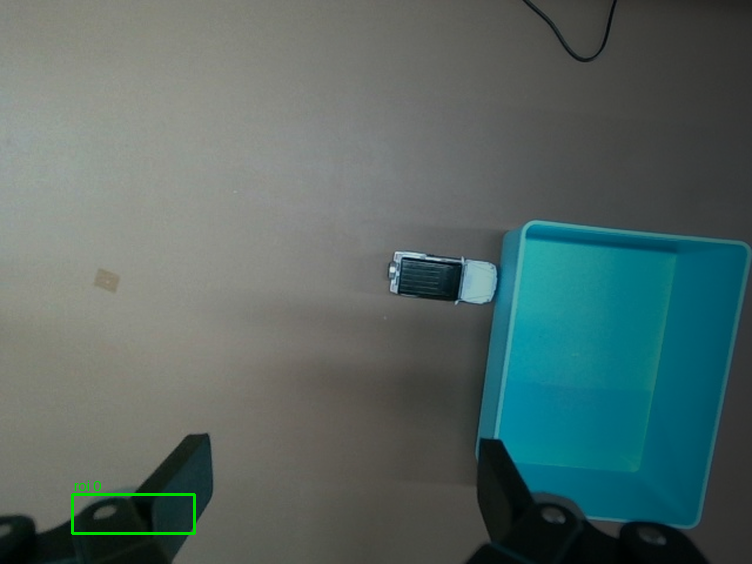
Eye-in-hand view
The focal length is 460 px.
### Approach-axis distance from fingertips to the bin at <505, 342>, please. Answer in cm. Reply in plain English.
Roughly 31.0 centimeters ahead of the tips.

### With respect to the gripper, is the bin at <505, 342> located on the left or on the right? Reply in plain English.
Should be right.

